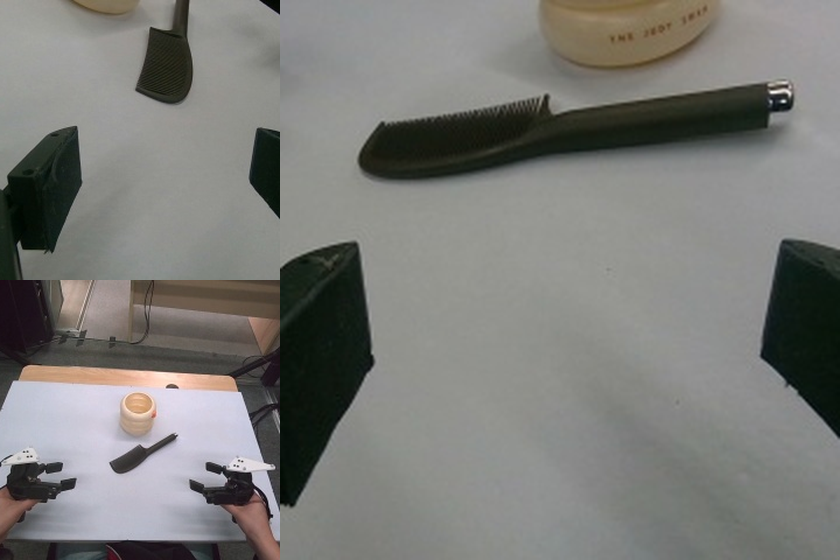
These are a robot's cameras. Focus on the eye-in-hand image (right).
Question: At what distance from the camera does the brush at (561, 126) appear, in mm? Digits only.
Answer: 238

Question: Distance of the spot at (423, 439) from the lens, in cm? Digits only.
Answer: 16.7

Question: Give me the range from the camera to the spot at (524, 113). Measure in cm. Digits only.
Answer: 25.6

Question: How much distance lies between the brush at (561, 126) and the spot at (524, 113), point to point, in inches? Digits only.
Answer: 1.1

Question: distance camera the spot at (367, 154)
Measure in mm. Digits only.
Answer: 272

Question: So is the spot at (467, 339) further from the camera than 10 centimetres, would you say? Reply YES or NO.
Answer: YES.

